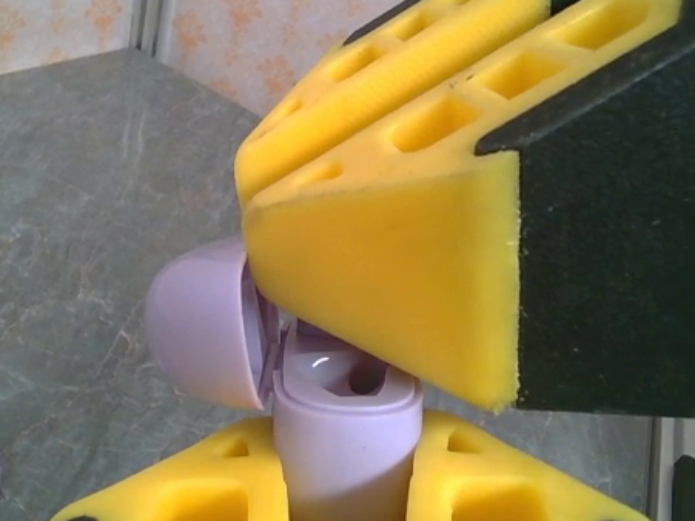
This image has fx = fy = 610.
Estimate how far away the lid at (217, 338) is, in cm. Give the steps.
True span ~ 2.2 cm
Edge pixels: (178, 258), (252, 408)
Span in pixels = sqrt((252 - 178)**2 + (408 - 258)**2) = 167 px
Distance from the camera = focal length * true span / span in pixels = 610 * 2.2 / 167 = 8.0 cm
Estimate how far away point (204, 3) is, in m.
0.773
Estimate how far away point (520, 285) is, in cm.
6.9
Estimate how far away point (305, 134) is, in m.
0.096
